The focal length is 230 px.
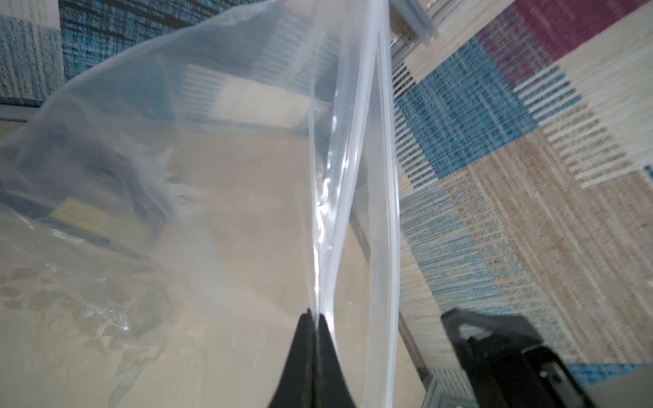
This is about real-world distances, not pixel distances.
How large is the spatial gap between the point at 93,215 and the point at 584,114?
76.2 cm

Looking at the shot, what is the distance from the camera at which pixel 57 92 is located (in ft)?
1.039

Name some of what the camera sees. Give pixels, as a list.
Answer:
- zipper (387, 211)

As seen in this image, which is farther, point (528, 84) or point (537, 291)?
point (537, 291)

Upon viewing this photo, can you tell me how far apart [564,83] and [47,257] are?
785 mm

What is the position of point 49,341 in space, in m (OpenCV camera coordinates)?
(-0.270, 0.139, 0.233)

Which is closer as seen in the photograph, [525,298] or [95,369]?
[95,369]

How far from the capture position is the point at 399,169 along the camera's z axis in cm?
60.6

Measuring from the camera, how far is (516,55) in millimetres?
428

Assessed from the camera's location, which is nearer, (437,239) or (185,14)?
(185,14)

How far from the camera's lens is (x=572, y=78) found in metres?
0.386

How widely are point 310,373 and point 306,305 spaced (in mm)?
286

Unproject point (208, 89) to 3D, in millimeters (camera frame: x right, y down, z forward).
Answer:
(-171, -164, 374)

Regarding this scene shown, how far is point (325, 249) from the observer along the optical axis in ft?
0.363

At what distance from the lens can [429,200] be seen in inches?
22.26

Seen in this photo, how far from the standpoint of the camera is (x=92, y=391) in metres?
0.239

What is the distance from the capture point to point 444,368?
0.595 m

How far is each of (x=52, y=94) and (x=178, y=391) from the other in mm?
411
